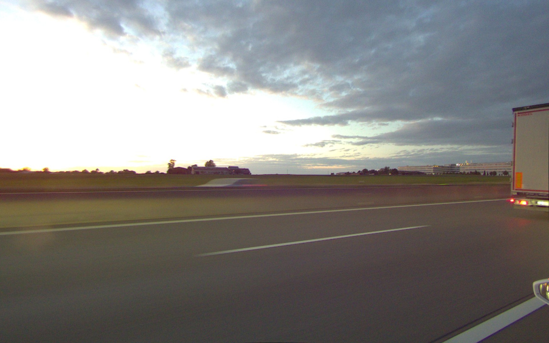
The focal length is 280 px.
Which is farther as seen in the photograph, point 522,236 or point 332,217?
point 332,217

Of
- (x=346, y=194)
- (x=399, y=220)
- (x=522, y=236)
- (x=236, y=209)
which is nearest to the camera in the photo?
(x=522, y=236)

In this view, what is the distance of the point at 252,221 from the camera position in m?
8.35

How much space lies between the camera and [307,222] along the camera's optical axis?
336 inches

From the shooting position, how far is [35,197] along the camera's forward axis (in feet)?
24.0

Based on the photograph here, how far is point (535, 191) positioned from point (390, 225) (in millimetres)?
5049

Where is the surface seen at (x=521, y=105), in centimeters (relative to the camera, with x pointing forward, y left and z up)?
(932, -812, 216)

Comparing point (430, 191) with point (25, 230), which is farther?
point (430, 191)

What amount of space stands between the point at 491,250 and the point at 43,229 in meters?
10.1

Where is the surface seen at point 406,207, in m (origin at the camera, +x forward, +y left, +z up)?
(12.95, -5.98, -1.48)

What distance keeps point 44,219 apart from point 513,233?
39.8 feet

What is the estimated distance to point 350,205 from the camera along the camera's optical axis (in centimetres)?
1264

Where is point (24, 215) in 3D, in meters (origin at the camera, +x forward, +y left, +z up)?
(7.12, 6.39, -1.03)

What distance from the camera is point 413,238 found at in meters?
6.67

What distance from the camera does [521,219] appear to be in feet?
31.7

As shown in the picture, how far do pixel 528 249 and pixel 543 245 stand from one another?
828mm

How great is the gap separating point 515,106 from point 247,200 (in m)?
9.65

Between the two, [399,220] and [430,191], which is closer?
[399,220]

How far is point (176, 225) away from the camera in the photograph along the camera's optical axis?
7.82m

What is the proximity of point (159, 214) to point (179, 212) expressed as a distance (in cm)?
61

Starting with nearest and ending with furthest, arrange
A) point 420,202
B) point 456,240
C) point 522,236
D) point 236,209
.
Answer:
point 456,240 → point 522,236 → point 236,209 → point 420,202

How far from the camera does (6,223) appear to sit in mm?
6879

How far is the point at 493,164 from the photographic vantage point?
32.7 feet
